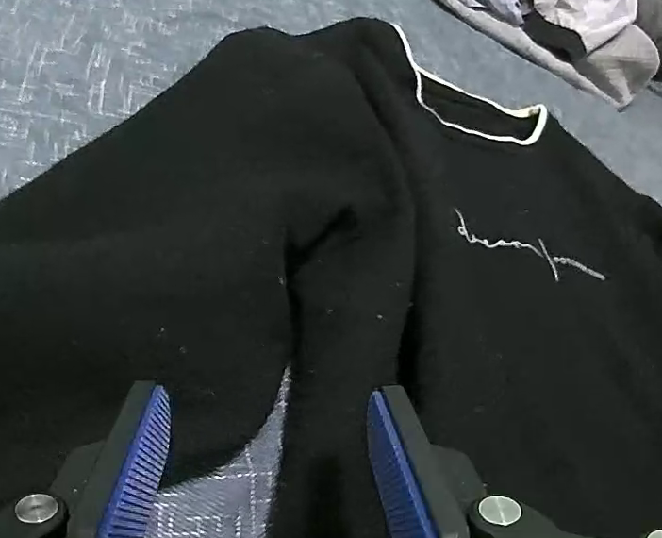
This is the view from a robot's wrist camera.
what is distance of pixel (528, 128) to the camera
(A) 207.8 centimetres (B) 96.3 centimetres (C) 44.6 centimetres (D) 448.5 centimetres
C
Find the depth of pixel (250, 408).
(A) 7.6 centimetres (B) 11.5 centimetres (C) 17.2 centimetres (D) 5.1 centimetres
C
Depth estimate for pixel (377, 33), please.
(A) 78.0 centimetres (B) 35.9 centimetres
B
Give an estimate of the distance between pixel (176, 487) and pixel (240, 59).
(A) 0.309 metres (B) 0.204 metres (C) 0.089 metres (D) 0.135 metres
B
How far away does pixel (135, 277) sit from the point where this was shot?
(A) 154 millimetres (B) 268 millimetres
A
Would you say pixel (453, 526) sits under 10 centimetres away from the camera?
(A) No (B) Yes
B
